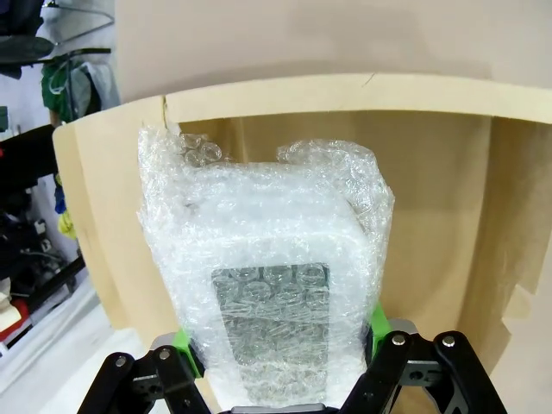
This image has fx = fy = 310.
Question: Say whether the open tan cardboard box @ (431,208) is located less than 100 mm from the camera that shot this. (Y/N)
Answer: N.

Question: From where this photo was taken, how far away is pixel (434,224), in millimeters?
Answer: 208

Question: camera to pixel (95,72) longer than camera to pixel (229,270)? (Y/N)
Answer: Y.

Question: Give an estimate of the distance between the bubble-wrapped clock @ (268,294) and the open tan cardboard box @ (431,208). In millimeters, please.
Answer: 153

